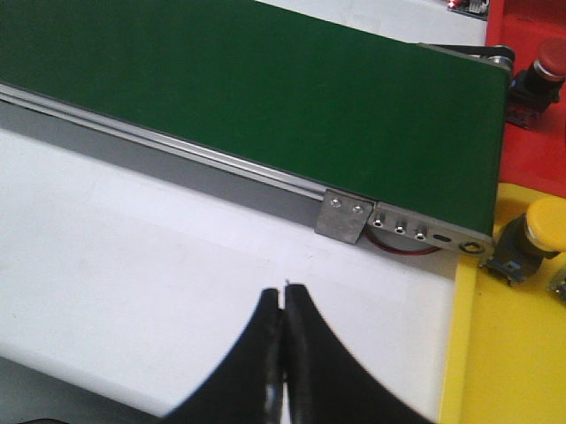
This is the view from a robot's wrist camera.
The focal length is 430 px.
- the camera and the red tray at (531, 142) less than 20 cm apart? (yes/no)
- no
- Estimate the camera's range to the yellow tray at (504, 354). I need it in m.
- ~0.312 m
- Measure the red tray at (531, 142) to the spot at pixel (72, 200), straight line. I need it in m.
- ~0.400 m
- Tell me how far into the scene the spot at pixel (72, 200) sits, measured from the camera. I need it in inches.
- ~13.9 in
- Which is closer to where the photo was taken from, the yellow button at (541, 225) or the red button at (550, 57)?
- the yellow button
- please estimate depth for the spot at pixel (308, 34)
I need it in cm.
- ~35.1 cm
